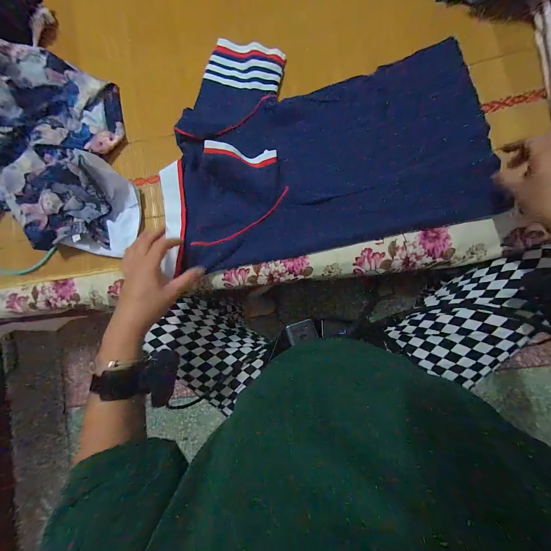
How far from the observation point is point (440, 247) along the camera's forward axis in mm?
409

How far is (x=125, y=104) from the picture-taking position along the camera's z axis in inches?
18.98

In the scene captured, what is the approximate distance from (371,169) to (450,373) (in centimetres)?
36.8

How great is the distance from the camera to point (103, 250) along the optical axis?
0.458 m

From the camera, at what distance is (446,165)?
38.6cm

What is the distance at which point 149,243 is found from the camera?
36.9cm

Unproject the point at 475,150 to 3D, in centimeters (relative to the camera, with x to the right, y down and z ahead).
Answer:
(30.5, -19.1, 37.6)

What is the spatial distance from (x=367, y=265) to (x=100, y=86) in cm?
61.0

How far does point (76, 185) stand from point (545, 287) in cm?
75.1

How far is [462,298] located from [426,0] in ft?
1.725

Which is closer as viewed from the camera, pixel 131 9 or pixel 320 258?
pixel 320 258

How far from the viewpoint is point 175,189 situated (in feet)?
1.468

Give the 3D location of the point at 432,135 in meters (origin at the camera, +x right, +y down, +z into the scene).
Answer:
(0.246, -0.220, 0.388)

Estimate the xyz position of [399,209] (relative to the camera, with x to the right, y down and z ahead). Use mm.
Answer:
(206, -109, 409)

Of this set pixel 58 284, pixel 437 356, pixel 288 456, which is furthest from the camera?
pixel 58 284

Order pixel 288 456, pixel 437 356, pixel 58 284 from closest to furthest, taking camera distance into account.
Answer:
1. pixel 288 456
2. pixel 437 356
3. pixel 58 284

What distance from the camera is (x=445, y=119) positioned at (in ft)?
1.268

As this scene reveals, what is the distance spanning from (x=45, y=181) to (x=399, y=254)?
631mm

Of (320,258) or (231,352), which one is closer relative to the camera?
(320,258)

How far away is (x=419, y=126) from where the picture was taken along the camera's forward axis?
392 mm

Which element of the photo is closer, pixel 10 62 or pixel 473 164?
pixel 473 164

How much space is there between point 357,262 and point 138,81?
0.552 meters

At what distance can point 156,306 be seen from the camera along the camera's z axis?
33.9 centimetres
